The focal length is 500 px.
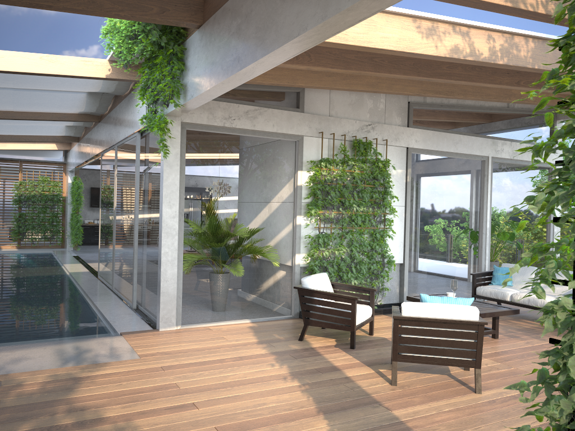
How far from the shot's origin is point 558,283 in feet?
5.81

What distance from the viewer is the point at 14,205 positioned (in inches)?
680

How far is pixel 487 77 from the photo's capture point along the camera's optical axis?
703 cm

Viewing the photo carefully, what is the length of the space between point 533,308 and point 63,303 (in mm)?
7410

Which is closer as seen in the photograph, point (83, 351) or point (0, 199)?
point (83, 351)

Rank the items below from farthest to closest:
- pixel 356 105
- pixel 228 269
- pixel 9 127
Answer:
1. pixel 9 127
2. pixel 356 105
3. pixel 228 269

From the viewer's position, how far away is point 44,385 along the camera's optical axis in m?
4.27

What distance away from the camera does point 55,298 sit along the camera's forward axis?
28.4 feet

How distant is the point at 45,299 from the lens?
28.2 feet

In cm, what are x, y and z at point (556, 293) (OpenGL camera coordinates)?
(407, -118, -754)

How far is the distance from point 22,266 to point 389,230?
32.6 ft

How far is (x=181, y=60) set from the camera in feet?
18.5

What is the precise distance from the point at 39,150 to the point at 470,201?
1501cm

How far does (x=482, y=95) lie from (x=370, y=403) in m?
6.03

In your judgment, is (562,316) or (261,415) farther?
(261,415)

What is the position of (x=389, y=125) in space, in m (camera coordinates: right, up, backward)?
(1.64, 1.43, -7.97)

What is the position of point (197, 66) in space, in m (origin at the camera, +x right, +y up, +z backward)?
(-0.92, 1.53, -5.11)

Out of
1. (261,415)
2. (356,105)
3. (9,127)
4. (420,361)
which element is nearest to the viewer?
(261,415)

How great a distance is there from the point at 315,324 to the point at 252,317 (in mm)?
1346

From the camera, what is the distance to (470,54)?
5637mm

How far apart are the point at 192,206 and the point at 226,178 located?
602mm

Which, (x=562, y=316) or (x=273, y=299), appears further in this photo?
(x=273, y=299)

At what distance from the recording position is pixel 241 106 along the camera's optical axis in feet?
22.0
